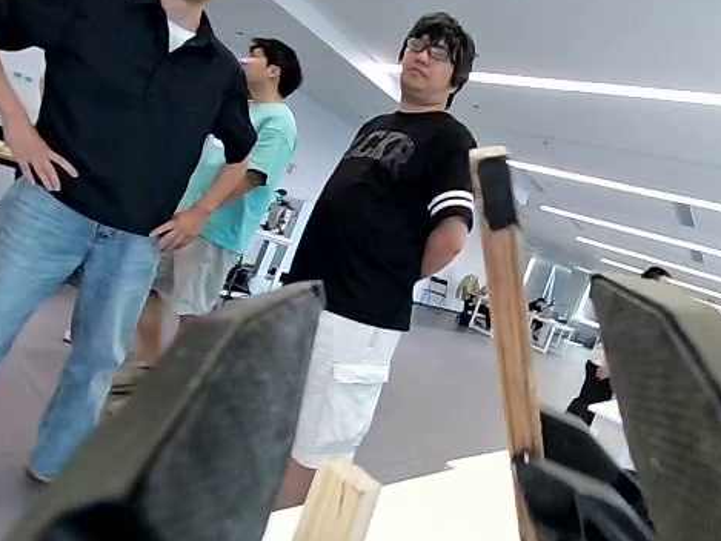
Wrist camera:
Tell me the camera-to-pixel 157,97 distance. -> 1.25 m
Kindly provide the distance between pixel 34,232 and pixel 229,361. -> 1.46 m
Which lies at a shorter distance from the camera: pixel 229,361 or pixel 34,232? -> Pixel 229,361
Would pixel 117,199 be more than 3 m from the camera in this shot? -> No
